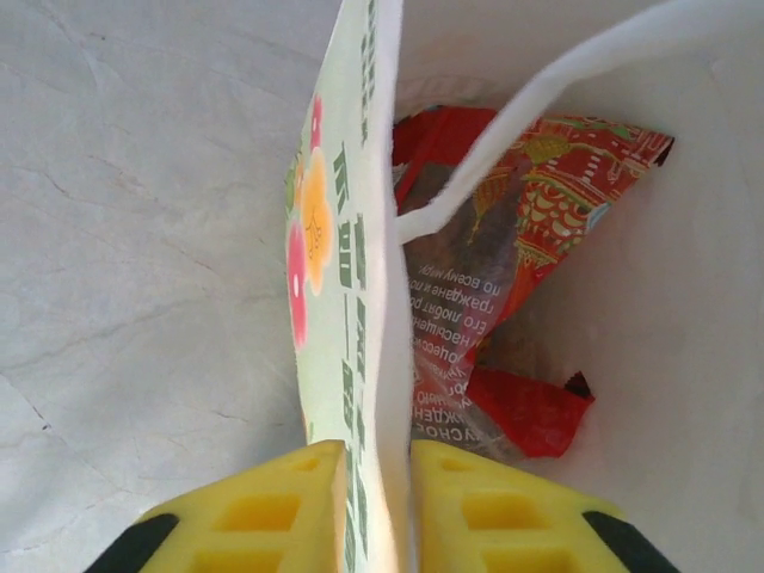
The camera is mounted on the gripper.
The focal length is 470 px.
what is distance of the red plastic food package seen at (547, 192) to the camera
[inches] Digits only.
7.2
